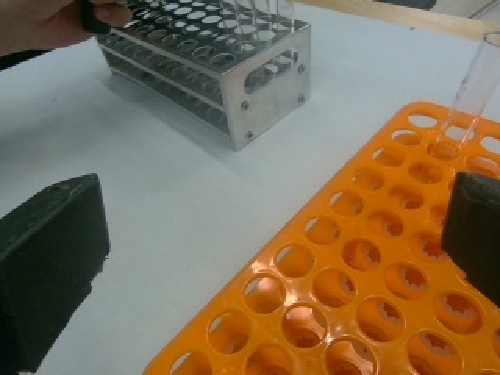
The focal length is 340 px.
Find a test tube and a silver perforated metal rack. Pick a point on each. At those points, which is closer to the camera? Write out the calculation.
Test tube: at (499, 44), depth ≈ 14.9 cm
Silver perforated metal rack: at (219, 53), depth ≈ 26.7 cm
Comparison: 14.9 < 26.7
Answer: test tube
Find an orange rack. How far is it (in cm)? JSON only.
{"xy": [352, 300], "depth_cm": 14.7}
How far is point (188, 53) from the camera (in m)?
0.275
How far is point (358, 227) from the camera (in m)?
0.171
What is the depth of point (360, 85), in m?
0.342
